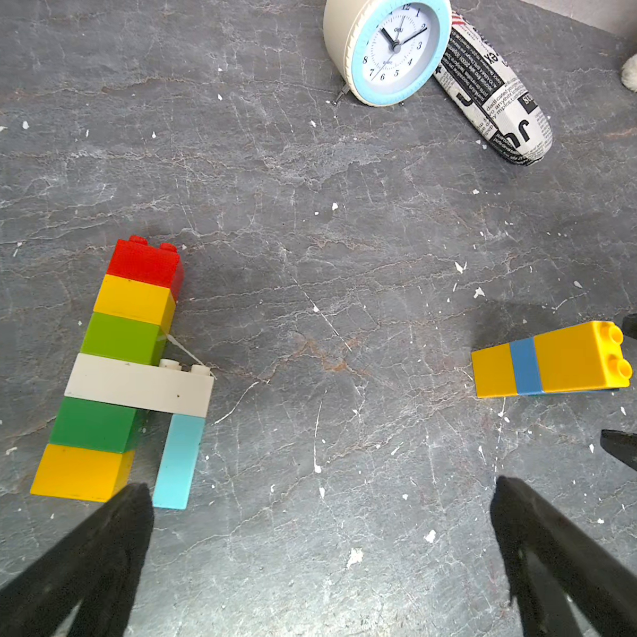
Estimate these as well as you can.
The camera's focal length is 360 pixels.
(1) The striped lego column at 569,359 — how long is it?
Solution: around 0.091 m
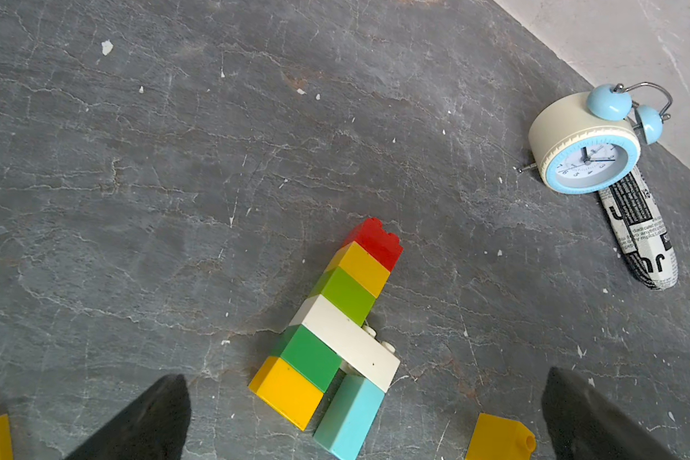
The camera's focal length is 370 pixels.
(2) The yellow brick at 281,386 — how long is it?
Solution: around 0.036 m
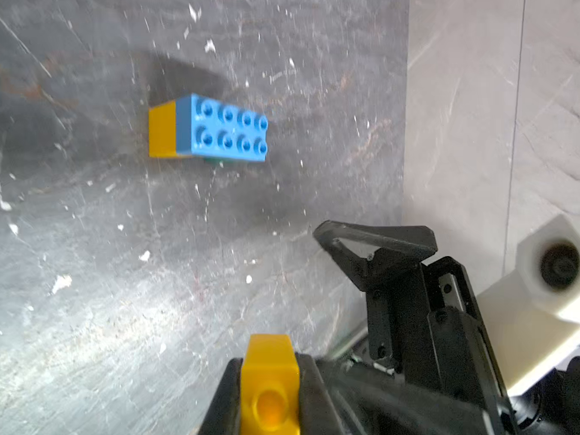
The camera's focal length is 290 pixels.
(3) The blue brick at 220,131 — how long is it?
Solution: around 0.064 m
